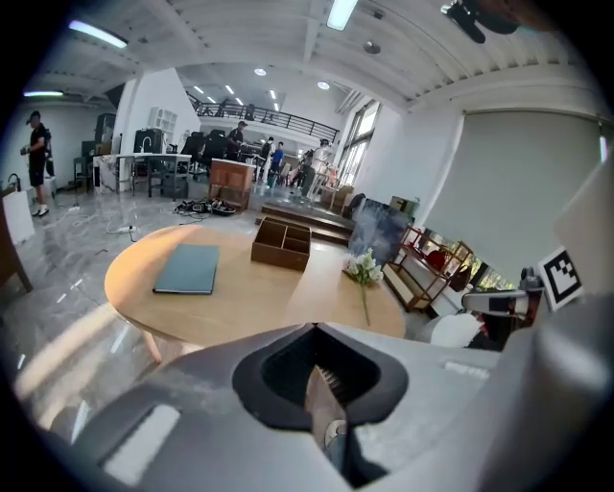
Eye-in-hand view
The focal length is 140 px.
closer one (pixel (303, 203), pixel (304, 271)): Pixel (304, 271).
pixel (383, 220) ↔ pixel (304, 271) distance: 1.38 m.
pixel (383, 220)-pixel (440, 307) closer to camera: Pixel (440, 307).
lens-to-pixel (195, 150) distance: 2.17 m.
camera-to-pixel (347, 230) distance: 2.41 m.
